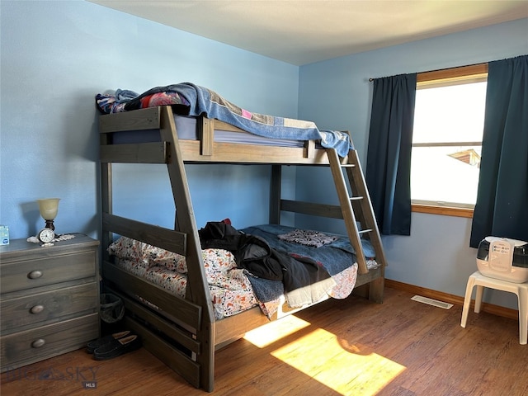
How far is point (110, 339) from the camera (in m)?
2.365
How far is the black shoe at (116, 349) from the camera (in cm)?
230.7
